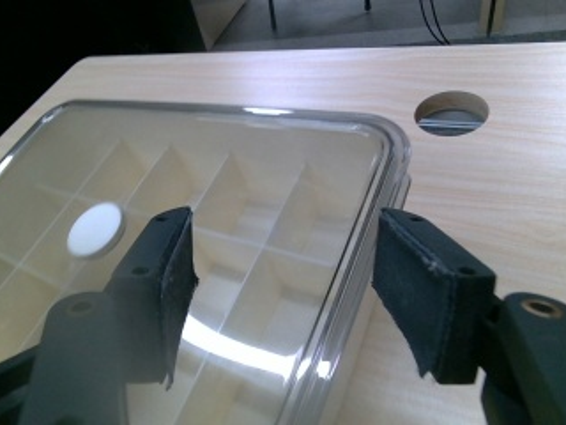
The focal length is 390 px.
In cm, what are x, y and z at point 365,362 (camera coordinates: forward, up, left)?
(20.9, -8.0, -4.3)

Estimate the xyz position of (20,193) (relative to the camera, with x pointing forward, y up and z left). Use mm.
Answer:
(294, 15, 214)

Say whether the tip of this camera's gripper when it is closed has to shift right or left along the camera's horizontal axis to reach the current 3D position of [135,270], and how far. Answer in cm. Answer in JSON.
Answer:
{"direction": "left", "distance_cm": 2.7}

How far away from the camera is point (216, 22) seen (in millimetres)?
1843

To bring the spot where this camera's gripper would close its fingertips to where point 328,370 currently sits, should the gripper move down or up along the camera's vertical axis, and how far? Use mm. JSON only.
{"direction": "down", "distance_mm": 49}

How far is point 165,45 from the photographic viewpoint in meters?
1.24

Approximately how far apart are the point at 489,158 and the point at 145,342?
10.21 inches

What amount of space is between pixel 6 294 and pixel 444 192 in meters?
0.30

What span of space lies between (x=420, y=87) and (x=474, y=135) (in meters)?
0.07

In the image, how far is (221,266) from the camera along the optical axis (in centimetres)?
25.3

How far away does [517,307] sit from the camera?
0.07 meters

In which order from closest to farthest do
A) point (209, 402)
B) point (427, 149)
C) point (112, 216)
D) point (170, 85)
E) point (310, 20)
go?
point (209, 402) → point (112, 216) → point (427, 149) → point (170, 85) → point (310, 20)

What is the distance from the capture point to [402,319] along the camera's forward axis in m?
0.09

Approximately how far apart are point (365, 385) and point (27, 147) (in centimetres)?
30.2

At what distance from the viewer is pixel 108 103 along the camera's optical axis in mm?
286

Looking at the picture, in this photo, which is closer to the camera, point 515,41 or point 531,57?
point 531,57

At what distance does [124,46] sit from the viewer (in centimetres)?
114.3

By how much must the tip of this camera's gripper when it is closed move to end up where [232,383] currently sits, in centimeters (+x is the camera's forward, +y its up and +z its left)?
(9.0, -8.4, 2.6)

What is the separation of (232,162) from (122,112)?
0.313 ft

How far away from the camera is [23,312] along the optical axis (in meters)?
0.25

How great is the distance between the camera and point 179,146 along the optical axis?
0.28 m

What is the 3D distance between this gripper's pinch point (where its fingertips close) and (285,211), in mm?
114

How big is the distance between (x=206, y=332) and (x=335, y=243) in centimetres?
10.0

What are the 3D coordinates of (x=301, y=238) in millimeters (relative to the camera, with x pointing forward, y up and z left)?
(249, -16, -11)

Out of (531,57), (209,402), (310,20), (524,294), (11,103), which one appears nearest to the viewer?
(524,294)

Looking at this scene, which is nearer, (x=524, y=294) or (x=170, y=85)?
(x=524, y=294)

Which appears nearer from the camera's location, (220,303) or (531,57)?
(220,303)
